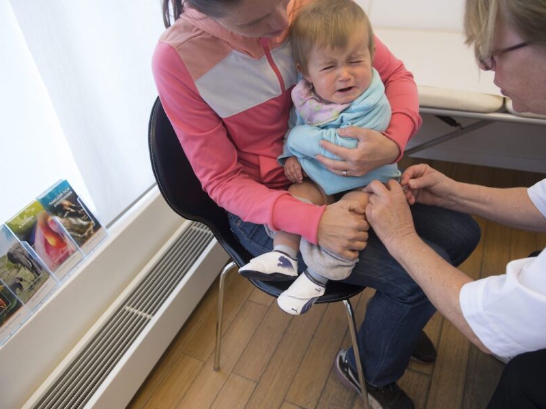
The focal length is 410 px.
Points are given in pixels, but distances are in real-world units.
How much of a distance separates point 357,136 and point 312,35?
0.28 metres

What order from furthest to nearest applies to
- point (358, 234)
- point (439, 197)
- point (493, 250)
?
point (493, 250)
point (439, 197)
point (358, 234)

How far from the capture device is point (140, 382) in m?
1.49

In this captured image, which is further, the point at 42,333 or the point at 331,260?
the point at 42,333

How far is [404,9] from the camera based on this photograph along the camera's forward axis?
2.16 m

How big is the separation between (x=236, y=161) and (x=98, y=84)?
66cm

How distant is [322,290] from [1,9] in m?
1.14

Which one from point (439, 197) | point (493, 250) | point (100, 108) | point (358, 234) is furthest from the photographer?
point (493, 250)

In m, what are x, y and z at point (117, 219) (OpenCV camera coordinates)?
(-0.61, 0.06, 1.61)

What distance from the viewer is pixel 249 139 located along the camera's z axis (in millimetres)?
1136

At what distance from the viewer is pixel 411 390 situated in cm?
145

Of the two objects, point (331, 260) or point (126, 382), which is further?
point (126, 382)

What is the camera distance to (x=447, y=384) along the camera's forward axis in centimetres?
146

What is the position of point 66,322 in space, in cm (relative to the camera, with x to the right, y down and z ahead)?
(-68, 39, 136)

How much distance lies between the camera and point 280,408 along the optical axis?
144 cm

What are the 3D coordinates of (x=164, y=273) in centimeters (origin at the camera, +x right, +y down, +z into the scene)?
(-45, 28, 168)

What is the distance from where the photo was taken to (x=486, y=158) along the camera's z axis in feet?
7.98

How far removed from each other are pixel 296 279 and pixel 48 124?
2.99ft

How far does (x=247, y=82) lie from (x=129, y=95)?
2.37ft

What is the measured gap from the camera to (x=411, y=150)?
1.95 m

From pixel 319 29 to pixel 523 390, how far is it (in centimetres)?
97

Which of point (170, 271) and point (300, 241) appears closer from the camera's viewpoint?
point (300, 241)

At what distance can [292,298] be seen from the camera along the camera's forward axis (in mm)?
1064
